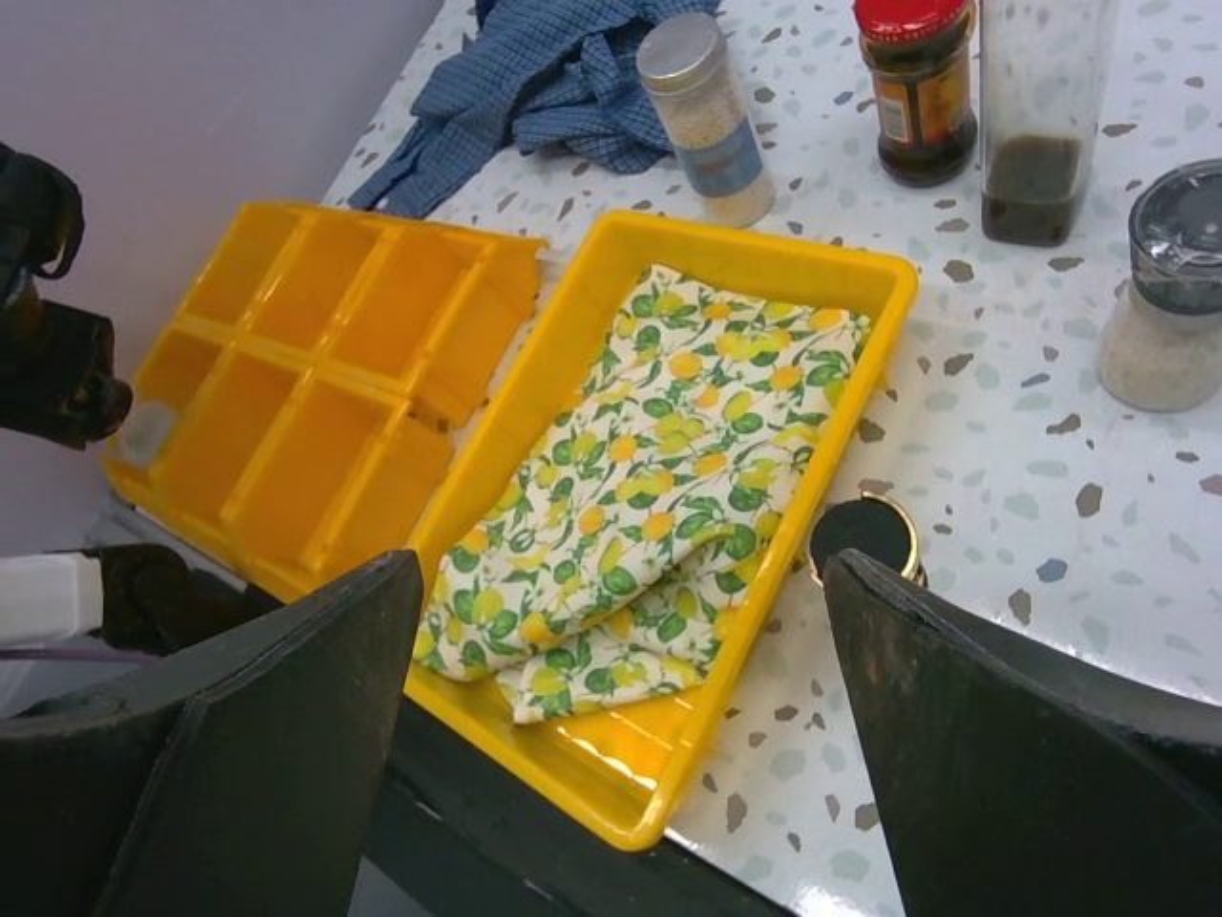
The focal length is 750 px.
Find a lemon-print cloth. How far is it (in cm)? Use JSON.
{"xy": [600, 581], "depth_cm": 45.3}
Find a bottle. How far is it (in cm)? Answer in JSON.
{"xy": [1045, 48], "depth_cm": 36.3}
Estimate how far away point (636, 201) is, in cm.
64.6
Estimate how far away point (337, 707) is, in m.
0.108
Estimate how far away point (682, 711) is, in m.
0.458
